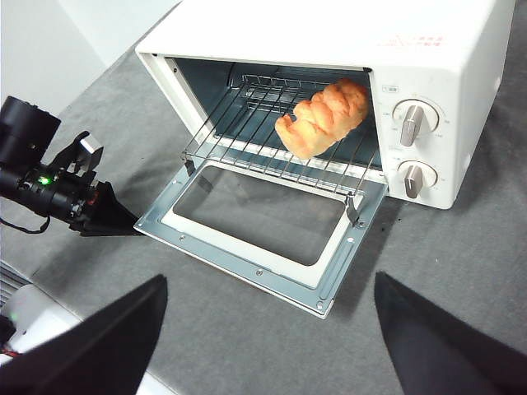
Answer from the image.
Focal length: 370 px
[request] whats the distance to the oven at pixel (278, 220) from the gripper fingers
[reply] 358 millimeters
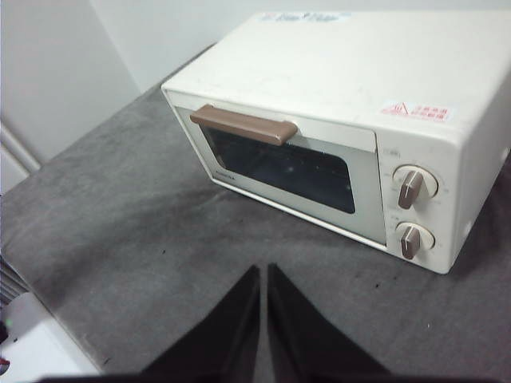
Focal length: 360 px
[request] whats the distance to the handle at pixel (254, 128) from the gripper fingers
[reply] 253 millimeters
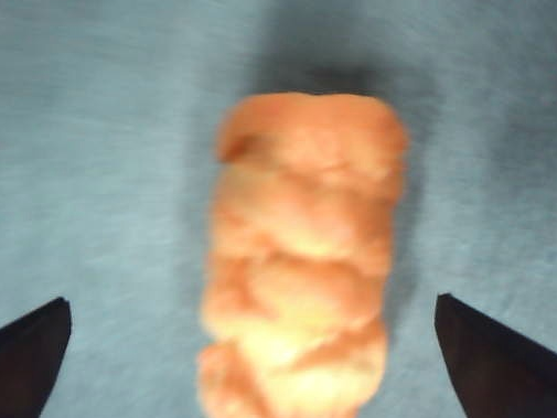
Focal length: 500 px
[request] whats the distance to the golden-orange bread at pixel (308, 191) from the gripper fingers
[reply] 33 millimeters
